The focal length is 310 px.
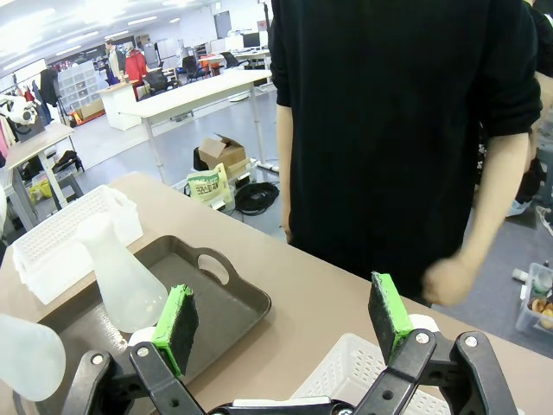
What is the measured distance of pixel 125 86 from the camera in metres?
4.478

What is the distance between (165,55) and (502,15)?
653.8cm

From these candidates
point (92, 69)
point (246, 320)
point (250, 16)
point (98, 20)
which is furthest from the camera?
point (250, 16)

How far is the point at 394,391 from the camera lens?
74mm

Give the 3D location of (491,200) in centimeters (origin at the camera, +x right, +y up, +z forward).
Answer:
(30.0, 2.0, 36.9)

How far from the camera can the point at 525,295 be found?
42.45 inches

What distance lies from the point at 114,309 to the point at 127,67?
5.864m

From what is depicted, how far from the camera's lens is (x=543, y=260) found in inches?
52.49

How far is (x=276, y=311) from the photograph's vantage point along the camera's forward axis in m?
0.429

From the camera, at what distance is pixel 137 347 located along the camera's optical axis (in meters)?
0.094

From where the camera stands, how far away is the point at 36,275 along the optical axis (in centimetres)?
44.0

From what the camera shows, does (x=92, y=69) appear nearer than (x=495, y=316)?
No

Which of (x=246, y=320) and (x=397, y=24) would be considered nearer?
(x=397, y=24)

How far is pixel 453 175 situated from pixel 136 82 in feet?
18.835

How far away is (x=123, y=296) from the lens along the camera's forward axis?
38.0 centimetres

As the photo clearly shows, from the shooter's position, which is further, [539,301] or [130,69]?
[130,69]

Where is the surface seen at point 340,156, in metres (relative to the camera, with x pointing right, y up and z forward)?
(0.089, 0.082, 0.428)

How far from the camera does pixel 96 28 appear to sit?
4524mm

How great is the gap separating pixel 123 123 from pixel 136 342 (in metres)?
5.539

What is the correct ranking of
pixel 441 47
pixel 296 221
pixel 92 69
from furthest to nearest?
pixel 92 69, pixel 296 221, pixel 441 47

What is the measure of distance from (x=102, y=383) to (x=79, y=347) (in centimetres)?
43.3

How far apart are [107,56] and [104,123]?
141.2cm

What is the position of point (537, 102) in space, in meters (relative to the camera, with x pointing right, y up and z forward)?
(0.337, 0.145, 0.285)
